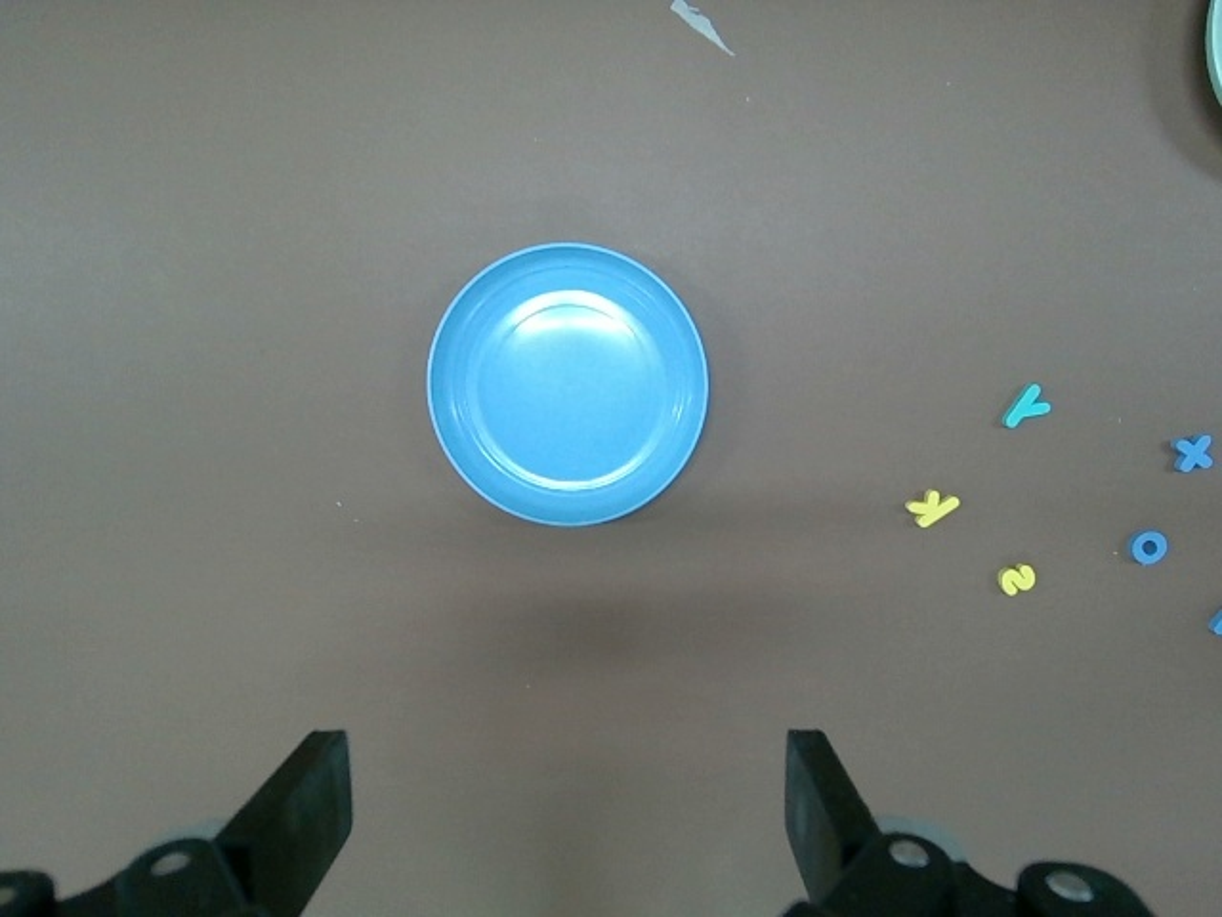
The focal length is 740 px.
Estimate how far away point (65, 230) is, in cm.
53.4
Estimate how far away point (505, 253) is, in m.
0.53
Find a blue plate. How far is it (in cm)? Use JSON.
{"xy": [566, 362], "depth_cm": 53.3}
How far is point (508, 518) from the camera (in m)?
0.56
